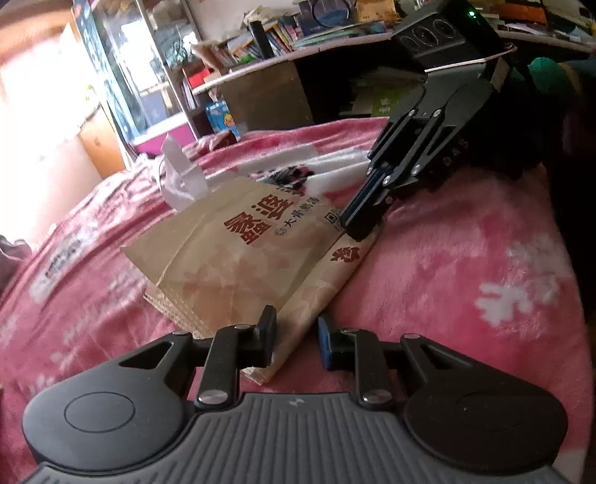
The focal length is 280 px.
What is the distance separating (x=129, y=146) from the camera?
6.115ft

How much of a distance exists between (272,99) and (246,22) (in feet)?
2.016

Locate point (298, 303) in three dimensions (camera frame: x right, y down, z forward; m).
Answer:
(0.002, 0.033, 0.163)

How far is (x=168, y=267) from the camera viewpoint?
0.172 metres

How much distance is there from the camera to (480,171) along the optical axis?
8.11 inches

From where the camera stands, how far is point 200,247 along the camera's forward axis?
7.44 inches

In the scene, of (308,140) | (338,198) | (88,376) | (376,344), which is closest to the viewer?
(88,376)

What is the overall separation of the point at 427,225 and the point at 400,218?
22 millimetres

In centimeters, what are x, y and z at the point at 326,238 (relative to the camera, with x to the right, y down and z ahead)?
(2.3, -0.7, 20.3)

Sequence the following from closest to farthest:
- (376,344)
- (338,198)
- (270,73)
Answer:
(376,344) → (338,198) → (270,73)

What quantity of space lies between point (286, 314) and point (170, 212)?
0.245m

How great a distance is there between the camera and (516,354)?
0.092 meters

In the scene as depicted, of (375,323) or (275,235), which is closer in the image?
(375,323)

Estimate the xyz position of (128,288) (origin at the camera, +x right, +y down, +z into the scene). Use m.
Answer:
(-0.159, 0.039, 0.231)

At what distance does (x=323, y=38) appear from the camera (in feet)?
2.797

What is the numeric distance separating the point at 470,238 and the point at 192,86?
5.589ft

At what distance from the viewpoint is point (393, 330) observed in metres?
0.134

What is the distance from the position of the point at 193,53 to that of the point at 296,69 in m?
1.066

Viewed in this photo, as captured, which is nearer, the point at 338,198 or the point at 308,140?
the point at 338,198

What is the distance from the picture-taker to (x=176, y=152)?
254 millimetres

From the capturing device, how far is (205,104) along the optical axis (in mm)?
1474

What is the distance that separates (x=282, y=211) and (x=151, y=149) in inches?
79.70

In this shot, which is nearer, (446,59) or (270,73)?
(446,59)
